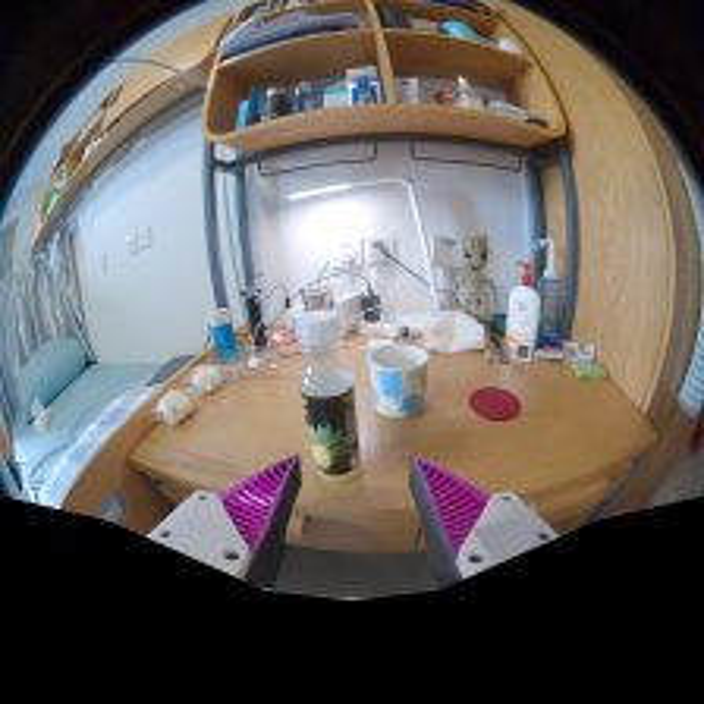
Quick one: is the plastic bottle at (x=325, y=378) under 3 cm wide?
No.

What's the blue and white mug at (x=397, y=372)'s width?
Approx. 7.4 cm.

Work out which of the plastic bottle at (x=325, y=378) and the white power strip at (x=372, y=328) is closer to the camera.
The plastic bottle.

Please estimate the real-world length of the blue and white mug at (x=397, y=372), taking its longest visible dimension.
Approx. 10.5 cm.

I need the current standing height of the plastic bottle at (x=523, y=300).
Approx. 17.2 cm.

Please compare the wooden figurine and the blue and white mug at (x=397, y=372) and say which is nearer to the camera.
The blue and white mug.

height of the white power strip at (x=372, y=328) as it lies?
Approx. 3.7 cm.

